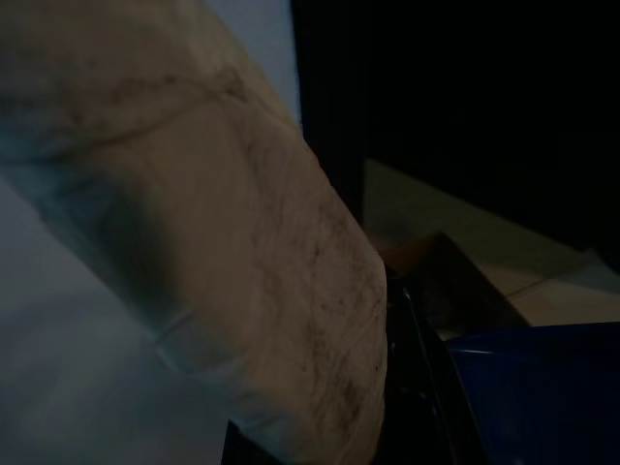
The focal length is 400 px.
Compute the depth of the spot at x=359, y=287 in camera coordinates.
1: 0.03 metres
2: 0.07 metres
2
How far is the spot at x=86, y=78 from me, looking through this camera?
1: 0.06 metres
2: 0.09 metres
1
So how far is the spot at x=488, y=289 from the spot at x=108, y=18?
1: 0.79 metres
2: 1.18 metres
1
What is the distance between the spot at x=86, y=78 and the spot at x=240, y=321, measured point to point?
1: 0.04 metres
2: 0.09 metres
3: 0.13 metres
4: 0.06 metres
1
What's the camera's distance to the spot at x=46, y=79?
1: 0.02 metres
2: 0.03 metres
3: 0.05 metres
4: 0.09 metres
3
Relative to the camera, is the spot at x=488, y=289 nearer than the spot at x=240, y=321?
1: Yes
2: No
2
